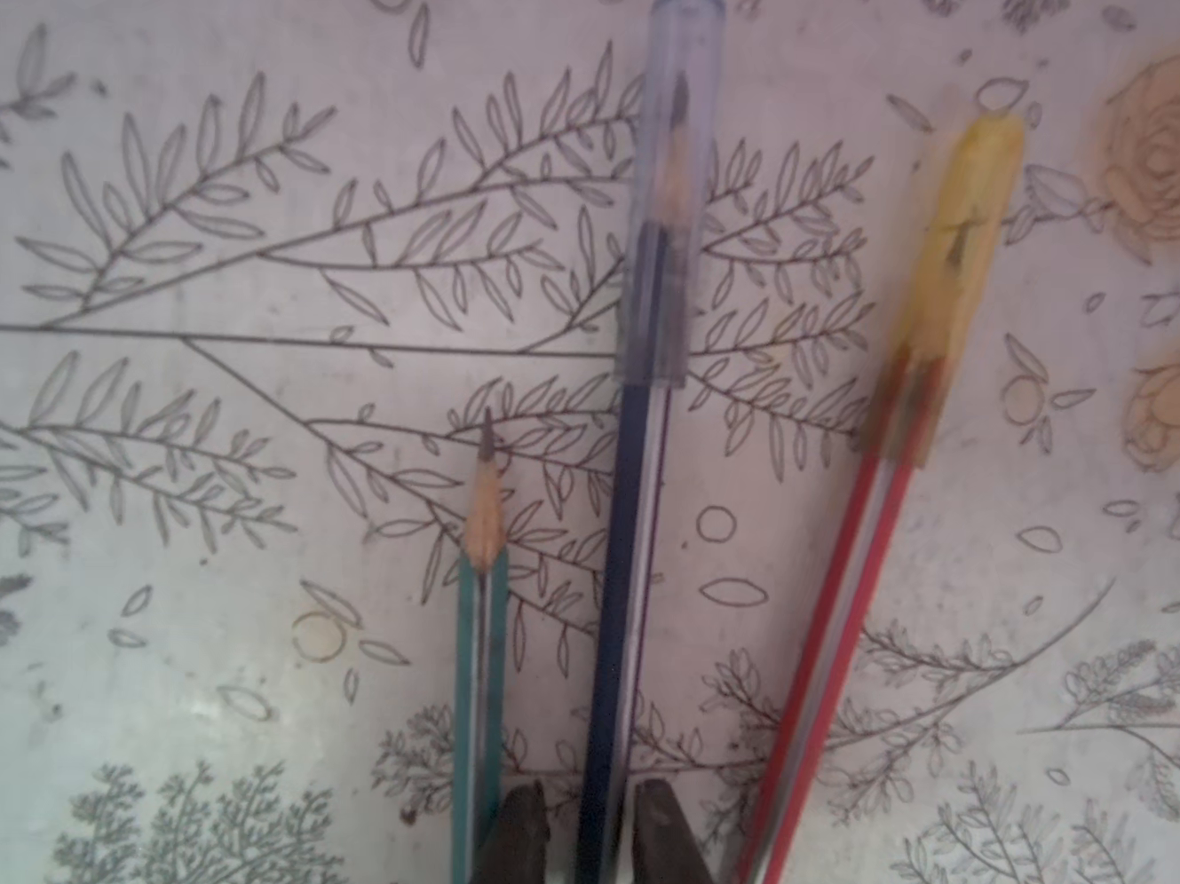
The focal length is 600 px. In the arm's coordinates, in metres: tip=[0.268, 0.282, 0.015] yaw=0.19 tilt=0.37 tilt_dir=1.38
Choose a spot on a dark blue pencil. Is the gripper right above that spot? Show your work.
Dark blue pencil: at (631, 561)
Where the gripper would land: (589, 823)
Gap right in the image ≈ 0.006 m
Gap up in the image ≈ 0.041 m
Image right, in the arm's axes = (cos(yaw), sin(yaw)) = (cos(0.19), sin(0.19)) = (0.982, 0.189)
Image up, in the arm's axes = (-sin(yaw), cos(yaw)) = (-0.189, 0.982)
Move = gap right × image right + gap up × image up = 0.006 × (0.982, 0.189) + 0.041 × (-0.189, 0.982) = (-0.002, 0.041) m
New position = tip + move = (0.268, 0.282) + (-0.002, 0.041) = (0.266, 0.323) m
Length of the move = √((-0.002)² + 0.041²) = 0.041 m
Lined up (within 0.02 m)? 0.041 ≥ 0.02, so no
